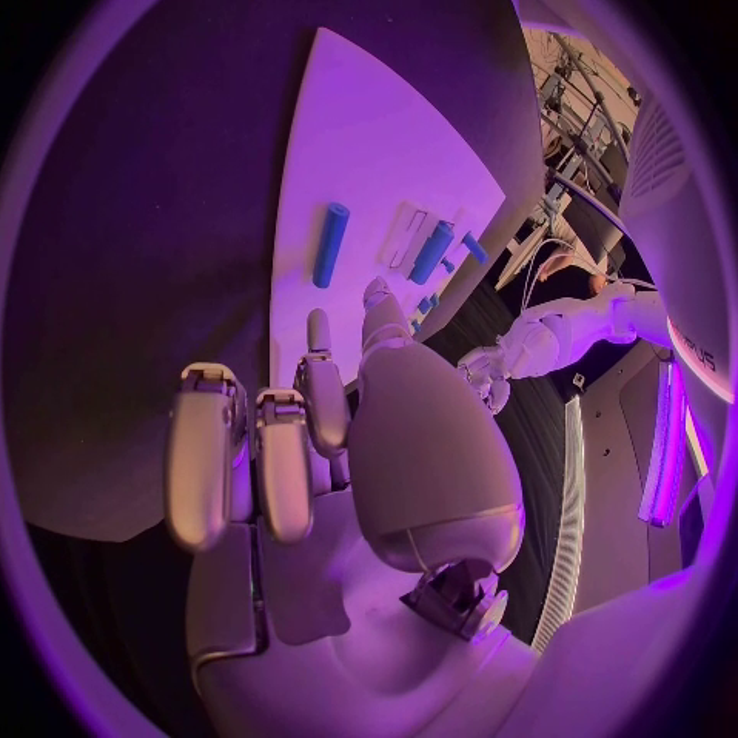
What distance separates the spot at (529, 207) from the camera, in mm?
~432 millimeters.
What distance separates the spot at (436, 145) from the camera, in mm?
~122 millimeters.
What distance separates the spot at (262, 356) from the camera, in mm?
~176 millimeters.
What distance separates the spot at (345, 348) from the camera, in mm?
~300 millimeters.
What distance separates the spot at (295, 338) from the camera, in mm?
~192 millimeters.
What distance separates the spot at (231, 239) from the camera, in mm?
~89 millimeters.
